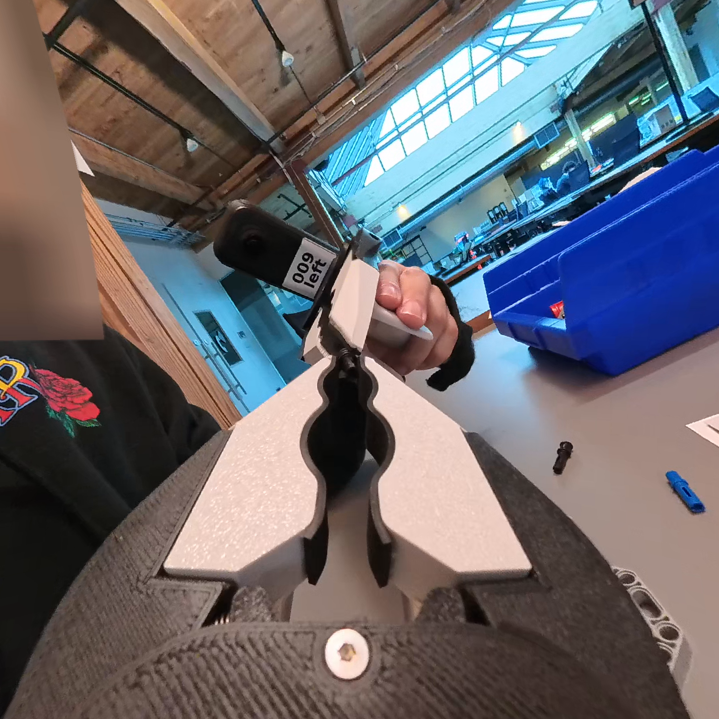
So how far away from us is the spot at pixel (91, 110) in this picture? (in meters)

~3.30 m

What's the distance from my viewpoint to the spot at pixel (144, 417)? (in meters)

~0.31 m

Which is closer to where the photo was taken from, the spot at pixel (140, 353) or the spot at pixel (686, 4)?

the spot at pixel (140, 353)

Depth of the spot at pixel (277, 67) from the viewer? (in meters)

~4.16 m

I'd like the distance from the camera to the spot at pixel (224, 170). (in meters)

~5.09 m

